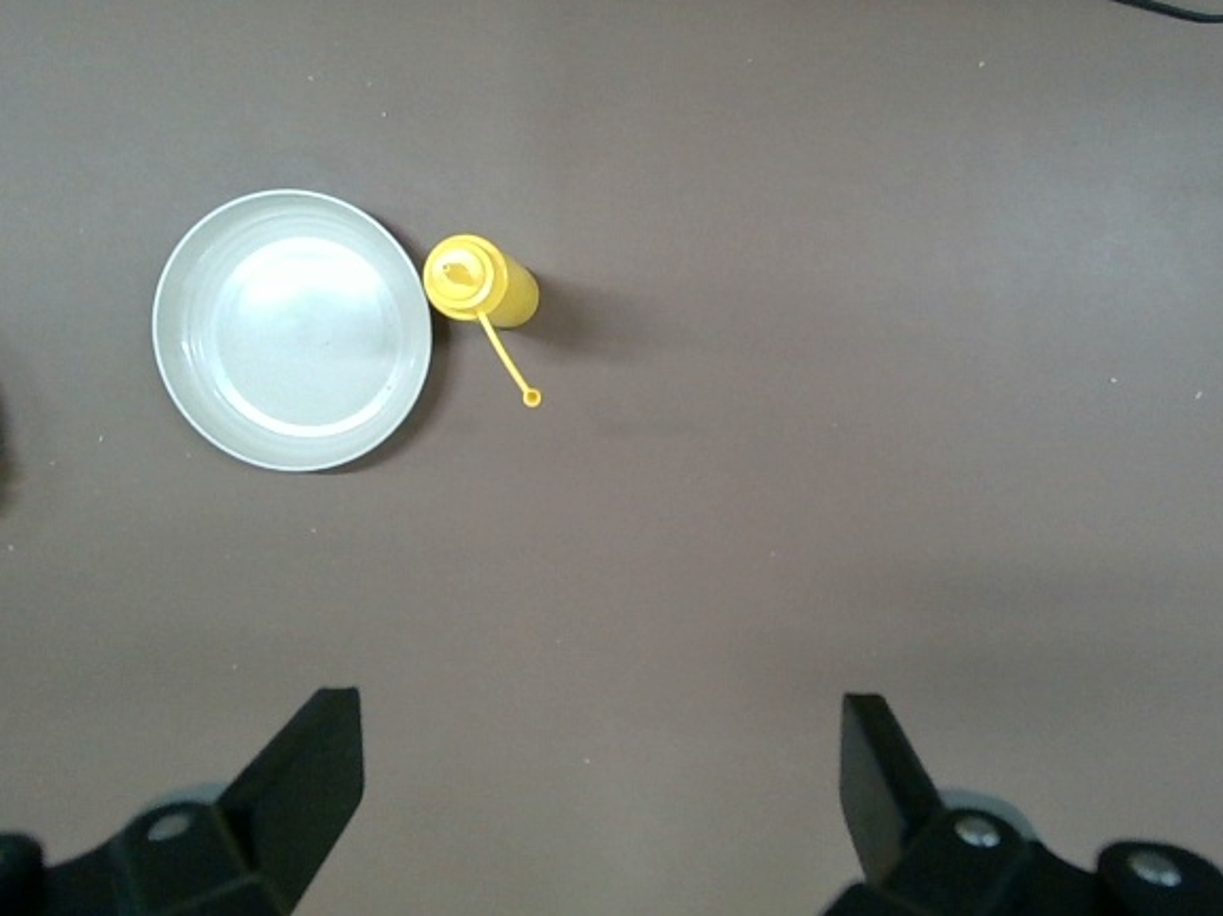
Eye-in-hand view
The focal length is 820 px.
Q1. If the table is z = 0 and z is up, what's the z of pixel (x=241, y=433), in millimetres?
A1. About 17 mm

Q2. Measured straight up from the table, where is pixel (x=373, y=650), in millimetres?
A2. About 0 mm

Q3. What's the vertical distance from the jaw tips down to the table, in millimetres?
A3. About 447 mm

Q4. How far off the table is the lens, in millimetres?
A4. About 605 mm

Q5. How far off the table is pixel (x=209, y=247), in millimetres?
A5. About 18 mm

